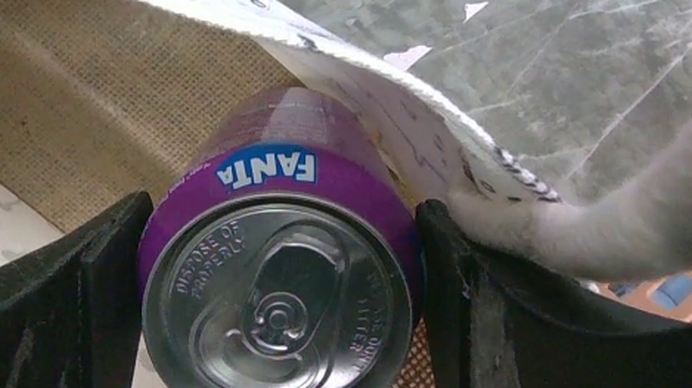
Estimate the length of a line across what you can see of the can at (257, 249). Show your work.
Real size ≈ 5.8 cm
Edges: (176, 184), (402, 364)
Size in pixels = √((402 - 176)² + (364 - 184)²) = 289 px
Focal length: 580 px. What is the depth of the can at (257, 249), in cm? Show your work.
Depth = focal length · real size / size in pixels = 580 · 5.8 / 289 = 11.6 cm
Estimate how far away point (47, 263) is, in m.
0.096
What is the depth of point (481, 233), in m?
0.107
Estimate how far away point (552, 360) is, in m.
0.064
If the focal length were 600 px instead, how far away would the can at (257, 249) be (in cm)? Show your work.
Depth = focal length · real size / size in pixels = 600 · 5.8 / 289 = 12.0 cm
